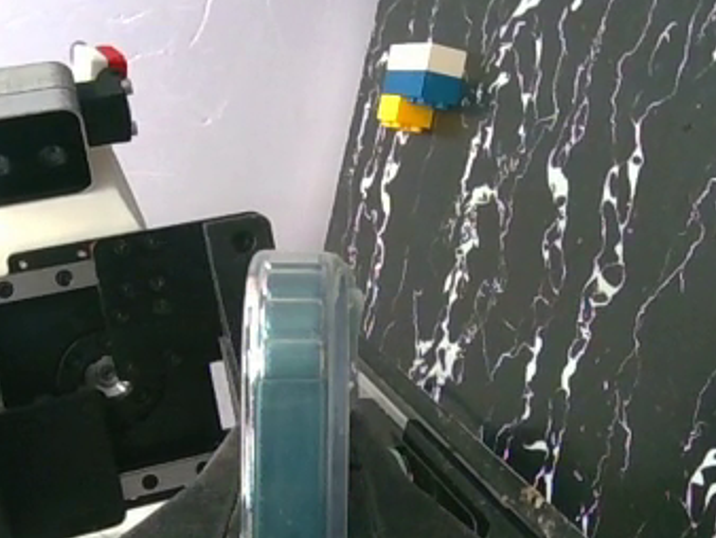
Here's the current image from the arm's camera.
What's the range from the camera to the point at <556, 98> in millimetres? 522
the depth at the point at <475, 219> in millimetres? 585
Please verify whether the lens is less than 900 mm from the point at <702, 274>. Yes.
Depth estimate for the point at <34, 183>, please. Measure in millimetres. 275
Estimate how far from the lens the point at <424, 517> is. Measure in millimetres. 95
the point at <437, 238> or the point at <293, 297> nearer to camera point at <293, 297>
I'd like to know the distance between the point at <34, 183> and the point at <475, 219>. Measure in millimetres. 363
Distance from the point at <556, 98> to the point at <437, 238> in millimetres? 149
